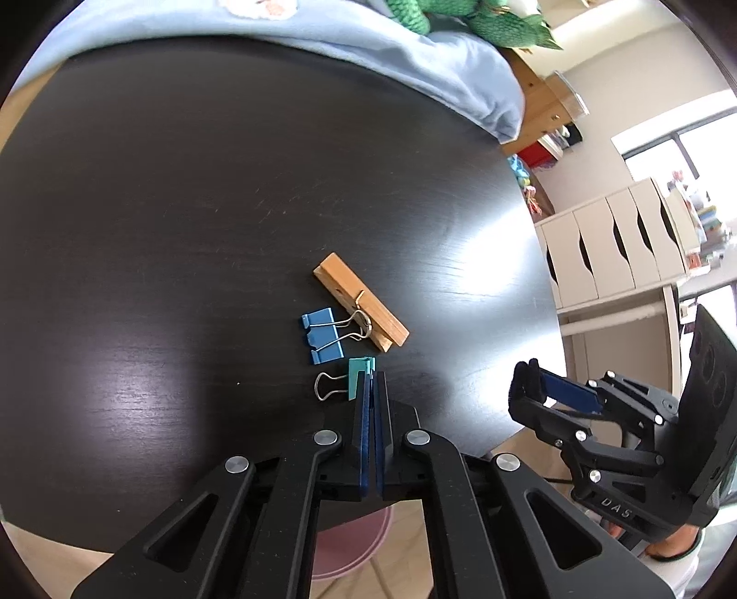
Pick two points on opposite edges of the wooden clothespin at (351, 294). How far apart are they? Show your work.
Actual size ~ 6.1 cm
Edges: (321, 262), (400, 346)
Size in the image = sqrt((400 - 321)**2 + (346 - 262)**2) = 115 px
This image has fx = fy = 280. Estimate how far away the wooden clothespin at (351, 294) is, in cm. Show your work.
Depth = focal length * actual size / size in the image = 280 * 6.1 / 115 = 14.9 cm
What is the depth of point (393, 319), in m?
0.155
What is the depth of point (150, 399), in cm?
9.2
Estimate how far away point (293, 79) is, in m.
0.171
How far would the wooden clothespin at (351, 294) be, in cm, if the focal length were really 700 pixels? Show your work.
Depth = focal length * actual size / size in the image = 700 * 6.1 / 115 = 37.1 cm
